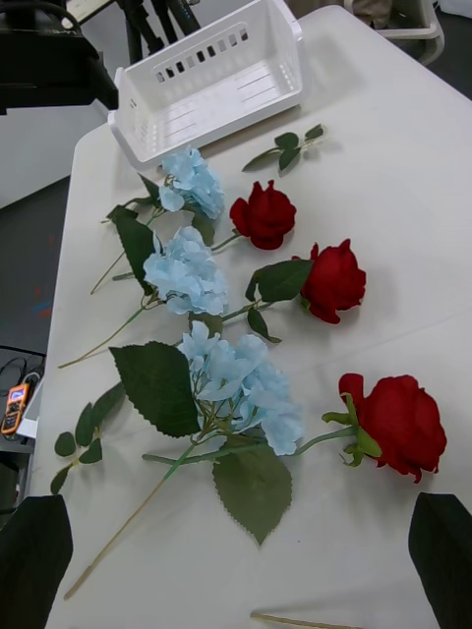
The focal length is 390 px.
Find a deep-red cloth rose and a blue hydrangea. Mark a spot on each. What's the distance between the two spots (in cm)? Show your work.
Deep-red cloth rose: pixel (408, 428), depth ≈ 29.4 cm
Blue hydrangea: pixel (187, 273), depth ≈ 45.2 cm
Gap across the image ≈ 23.1 cm
Depth gap = 45.2 - 29.4 = 15.8 cm
Total distance = √(gap across the image² + depth gap²) = √(23.1² + 15.8²) = 28.0 cm
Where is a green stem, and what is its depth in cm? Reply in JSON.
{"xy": [351, 430], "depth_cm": 34.5}
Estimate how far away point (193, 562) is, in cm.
35.9
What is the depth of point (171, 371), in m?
0.356
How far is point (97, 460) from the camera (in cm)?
42.2
